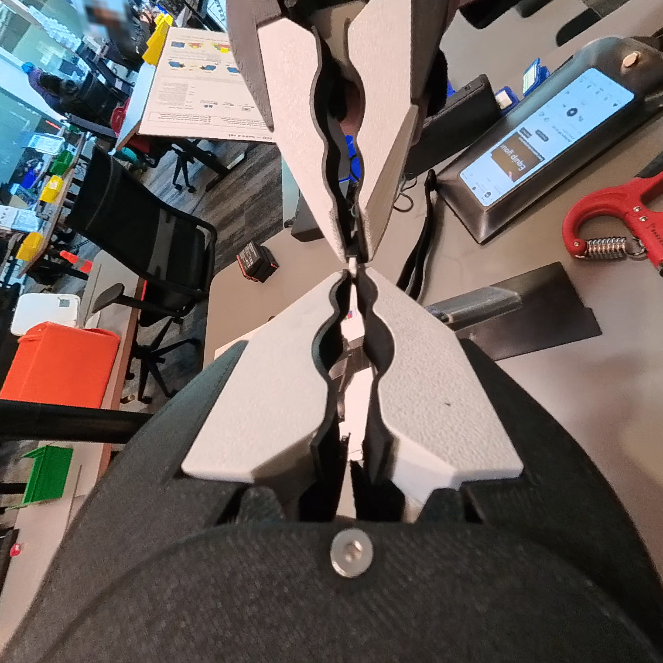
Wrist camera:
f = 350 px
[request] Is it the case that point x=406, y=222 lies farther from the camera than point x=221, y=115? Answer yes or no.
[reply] no
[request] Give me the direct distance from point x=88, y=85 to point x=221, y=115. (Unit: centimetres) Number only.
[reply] 482.6
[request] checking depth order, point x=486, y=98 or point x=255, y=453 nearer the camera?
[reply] point x=255, y=453
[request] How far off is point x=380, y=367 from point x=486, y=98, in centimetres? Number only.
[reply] 37.2
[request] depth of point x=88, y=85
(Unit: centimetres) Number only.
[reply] 409.4
